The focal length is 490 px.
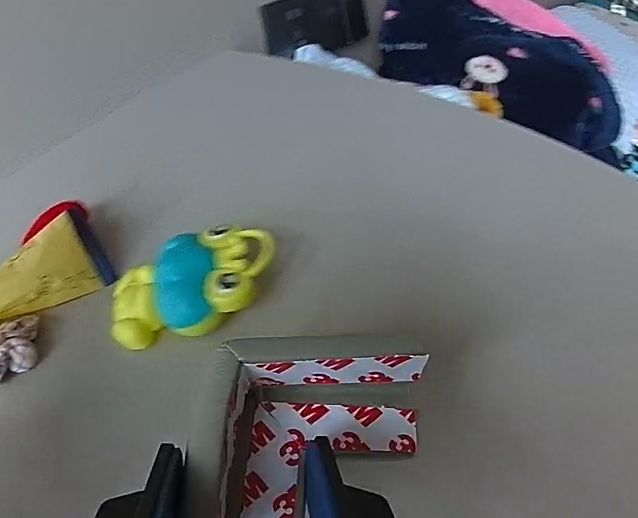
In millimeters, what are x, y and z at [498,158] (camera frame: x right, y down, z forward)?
(116, -67, 298)

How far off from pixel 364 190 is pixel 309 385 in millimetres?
172

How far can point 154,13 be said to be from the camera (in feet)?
1.311

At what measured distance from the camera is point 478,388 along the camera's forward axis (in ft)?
0.603

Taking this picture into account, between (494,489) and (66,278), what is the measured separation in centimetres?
22.0

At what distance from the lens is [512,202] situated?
0.869ft

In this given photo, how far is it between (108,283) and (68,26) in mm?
256

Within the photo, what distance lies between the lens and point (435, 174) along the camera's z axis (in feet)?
0.943

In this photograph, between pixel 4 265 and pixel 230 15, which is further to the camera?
pixel 230 15

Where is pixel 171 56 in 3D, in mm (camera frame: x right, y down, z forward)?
(-135, -203, 437)

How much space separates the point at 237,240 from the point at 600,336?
6.80 inches

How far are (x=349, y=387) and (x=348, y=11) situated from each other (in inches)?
22.48

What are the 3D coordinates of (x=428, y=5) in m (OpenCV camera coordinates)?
(0.140, -0.308, 0.525)

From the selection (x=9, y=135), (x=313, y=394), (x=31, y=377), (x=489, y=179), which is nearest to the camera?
(x=313, y=394)

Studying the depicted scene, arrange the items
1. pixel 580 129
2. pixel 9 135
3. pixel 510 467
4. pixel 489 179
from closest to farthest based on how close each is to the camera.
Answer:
pixel 510 467
pixel 489 179
pixel 9 135
pixel 580 129

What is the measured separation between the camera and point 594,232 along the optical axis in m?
0.245

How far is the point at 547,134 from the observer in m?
0.449

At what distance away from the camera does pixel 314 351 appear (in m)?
0.125

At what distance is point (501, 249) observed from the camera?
239 millimetres

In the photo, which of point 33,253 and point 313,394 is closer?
point 313,394

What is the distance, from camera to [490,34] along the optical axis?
49.3cm

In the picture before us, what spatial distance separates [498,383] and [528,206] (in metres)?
0.121

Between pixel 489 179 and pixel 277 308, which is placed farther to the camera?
pixel 489 179
